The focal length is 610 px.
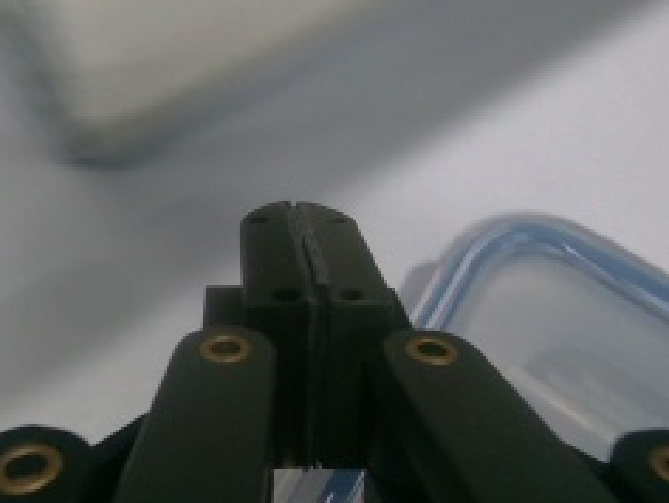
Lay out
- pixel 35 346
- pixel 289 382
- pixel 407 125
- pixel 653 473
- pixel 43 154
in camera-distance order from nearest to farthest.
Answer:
pixel 653 473
pixel 289 382
pixel 35 346
pixel 43 154
pixel 407 125

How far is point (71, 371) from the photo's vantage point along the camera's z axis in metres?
0.128

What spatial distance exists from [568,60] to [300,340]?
15.3 centimetres

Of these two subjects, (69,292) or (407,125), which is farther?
(407,125)

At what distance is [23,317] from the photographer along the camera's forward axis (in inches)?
5.14

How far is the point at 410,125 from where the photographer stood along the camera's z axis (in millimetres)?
177

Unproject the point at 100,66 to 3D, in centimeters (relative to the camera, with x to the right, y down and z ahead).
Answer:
(-5.8, -4.6, 14.7)

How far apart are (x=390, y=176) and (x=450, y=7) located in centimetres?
6.8

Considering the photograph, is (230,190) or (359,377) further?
(230,190)

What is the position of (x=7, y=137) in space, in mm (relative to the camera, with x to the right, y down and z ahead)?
(-84, -30, 148)

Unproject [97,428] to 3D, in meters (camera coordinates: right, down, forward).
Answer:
(-0.051, 0.038, 0.124)

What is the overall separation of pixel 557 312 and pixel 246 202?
0.082 m

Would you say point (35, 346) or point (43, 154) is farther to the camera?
point (43, 154)

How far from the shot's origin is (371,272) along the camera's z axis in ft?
0.318

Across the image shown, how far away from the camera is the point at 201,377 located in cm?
7.3

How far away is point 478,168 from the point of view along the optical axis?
0.175m

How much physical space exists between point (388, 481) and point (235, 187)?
9.5 cm

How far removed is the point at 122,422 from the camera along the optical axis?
0.413 ft

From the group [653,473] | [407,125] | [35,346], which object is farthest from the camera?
[407,125]

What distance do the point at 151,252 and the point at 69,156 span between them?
35 mm

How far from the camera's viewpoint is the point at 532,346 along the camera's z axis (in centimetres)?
15.1

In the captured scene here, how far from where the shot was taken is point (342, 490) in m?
0.115

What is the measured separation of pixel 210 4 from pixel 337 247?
0.092m
